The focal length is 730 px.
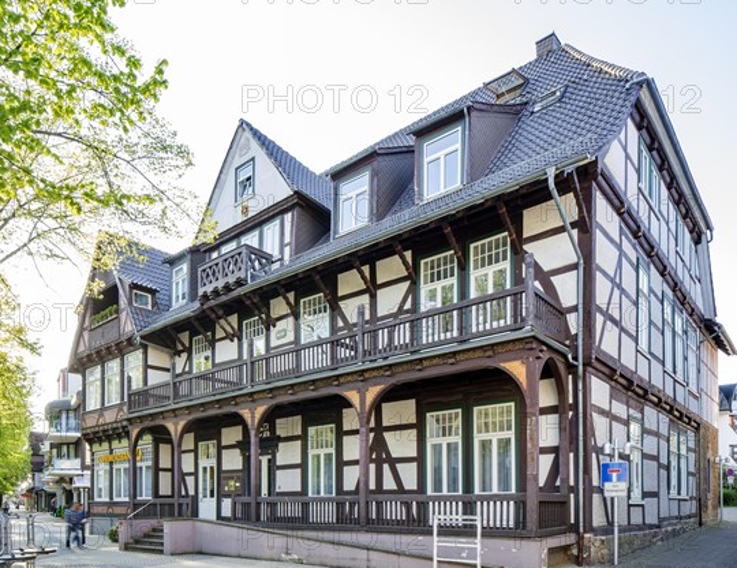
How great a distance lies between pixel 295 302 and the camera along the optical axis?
20.0 metres

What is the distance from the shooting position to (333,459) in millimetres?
18266

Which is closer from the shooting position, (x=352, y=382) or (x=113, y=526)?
(x=352, y=382)

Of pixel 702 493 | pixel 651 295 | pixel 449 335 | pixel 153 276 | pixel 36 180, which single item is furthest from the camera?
pixel 153 276

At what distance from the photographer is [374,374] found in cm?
1519

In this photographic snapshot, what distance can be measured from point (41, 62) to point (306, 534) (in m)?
11.1

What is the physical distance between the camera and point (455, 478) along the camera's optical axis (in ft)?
49.8

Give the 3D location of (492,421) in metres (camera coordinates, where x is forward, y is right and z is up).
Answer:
(14.71, 2.48, -2.75)

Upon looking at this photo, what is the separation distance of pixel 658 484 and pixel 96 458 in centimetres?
2219

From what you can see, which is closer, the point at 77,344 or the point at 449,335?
the point at 449,335

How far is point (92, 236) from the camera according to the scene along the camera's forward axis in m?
13.6

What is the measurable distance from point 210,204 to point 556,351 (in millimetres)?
15418

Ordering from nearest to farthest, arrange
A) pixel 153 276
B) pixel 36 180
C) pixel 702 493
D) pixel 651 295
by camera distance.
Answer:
pixel 36 180 < pixel 651 295 < pixel 702 493 < pixel 153 276

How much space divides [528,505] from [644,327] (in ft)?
24.2

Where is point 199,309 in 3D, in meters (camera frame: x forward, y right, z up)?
(22.44, -5.13, -0.77)

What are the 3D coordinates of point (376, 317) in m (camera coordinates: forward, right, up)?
(17.39, 0.18, -0.79)

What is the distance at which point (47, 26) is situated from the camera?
9864mm

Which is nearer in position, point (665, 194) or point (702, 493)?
point (665, 194)

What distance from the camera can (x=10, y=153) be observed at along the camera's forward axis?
9616 millimetres

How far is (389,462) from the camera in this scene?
16.6m

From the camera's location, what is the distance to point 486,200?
559 inches

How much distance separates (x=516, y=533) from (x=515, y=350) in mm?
3065

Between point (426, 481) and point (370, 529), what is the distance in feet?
5.36
